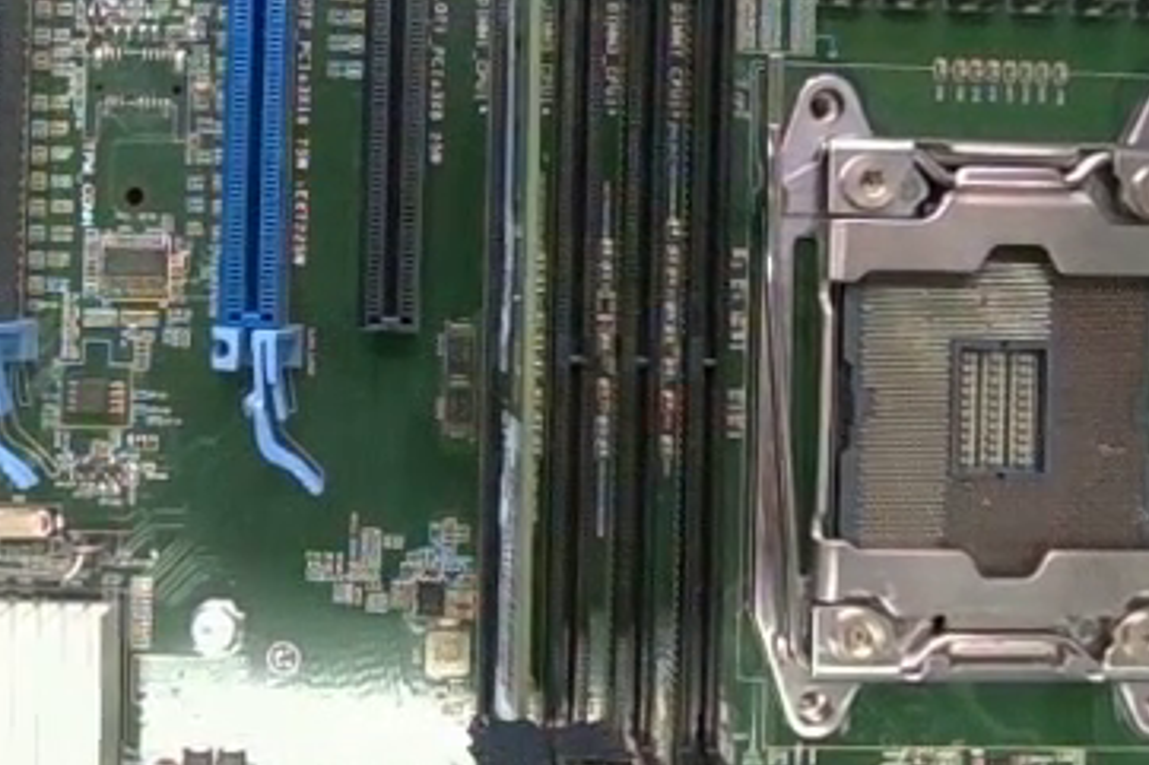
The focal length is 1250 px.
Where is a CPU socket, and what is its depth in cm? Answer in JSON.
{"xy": [1007, 471], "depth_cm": 19.6}
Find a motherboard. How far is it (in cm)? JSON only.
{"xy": [385, 141], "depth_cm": 19.2}
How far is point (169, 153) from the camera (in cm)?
19.4
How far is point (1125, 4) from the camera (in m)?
0.196
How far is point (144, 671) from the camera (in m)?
0.193
